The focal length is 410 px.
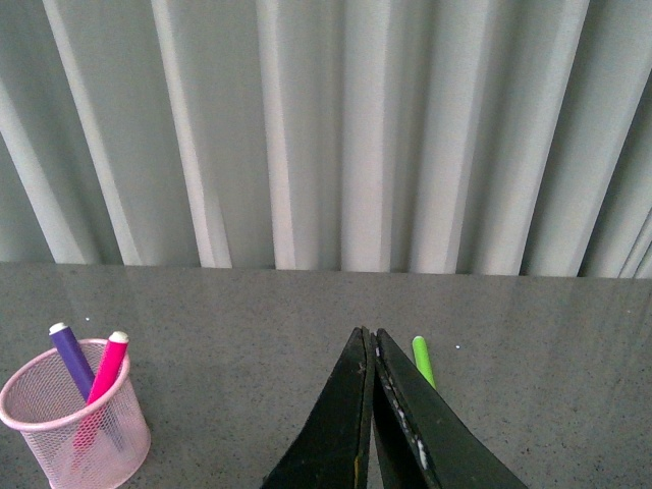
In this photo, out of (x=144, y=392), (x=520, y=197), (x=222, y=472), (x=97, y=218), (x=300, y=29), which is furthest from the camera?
(x=97, y=218)

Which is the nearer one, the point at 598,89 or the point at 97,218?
the point at 598,89

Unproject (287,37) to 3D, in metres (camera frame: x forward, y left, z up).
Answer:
(0.483, 0.047, 0.254)

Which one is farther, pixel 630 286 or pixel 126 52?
pixel 630 286

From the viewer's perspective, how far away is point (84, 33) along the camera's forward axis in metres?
0.484

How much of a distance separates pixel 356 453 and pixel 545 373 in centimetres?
46.4

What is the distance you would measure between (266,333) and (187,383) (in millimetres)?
112

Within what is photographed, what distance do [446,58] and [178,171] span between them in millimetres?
417

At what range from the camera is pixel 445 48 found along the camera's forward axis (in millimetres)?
495

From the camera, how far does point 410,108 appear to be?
0.561m

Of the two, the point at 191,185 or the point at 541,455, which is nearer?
the point at 541,455

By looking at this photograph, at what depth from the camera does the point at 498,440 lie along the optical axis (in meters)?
0.373

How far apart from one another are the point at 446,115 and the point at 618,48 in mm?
201

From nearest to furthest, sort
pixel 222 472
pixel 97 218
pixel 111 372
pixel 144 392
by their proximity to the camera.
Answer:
1. pixel 111 372
2. pixel 222 472
3. pixel 144 392
4. pixel 97 218

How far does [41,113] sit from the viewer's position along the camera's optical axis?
56.5 cm

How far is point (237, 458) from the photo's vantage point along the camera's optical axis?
1.183 feet

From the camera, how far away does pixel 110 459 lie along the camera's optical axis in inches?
12.71

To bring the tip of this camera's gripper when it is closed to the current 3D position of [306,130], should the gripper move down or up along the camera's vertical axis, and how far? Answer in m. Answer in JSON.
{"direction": "up", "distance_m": 0.185}

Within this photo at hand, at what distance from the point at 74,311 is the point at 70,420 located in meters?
0.335

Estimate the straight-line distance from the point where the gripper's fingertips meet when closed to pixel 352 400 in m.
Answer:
0.029

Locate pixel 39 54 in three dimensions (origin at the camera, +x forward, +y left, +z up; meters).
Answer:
(0.542, 0.388, 0.263)

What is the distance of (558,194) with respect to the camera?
1.891 ft

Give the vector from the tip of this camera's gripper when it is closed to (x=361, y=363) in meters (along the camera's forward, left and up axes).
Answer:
(-0.017, 0.001, -0.001)

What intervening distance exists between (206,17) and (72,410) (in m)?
0.450

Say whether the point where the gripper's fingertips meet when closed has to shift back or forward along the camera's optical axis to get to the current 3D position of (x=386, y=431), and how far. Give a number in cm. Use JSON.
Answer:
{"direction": "back", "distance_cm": 2.3}

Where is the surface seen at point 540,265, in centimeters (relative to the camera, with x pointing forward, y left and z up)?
(63.9, -33.8, -2.6)

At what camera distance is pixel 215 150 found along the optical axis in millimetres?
568
